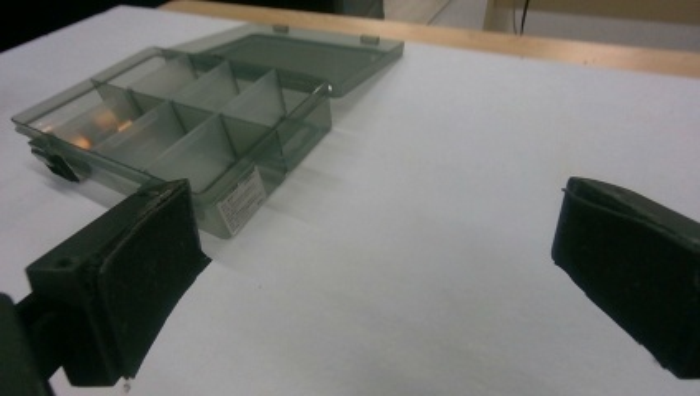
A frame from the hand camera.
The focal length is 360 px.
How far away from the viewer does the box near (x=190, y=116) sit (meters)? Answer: Looks like 0.25 m.
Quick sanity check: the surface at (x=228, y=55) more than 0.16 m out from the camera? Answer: yes
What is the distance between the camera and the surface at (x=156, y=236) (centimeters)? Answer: Estimated at 7 cm.
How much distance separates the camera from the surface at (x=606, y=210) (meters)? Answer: Estimated at 0.07 m.
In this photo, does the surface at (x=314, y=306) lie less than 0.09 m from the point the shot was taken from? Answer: no
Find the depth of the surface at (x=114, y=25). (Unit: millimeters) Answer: I'd say 521 mm.
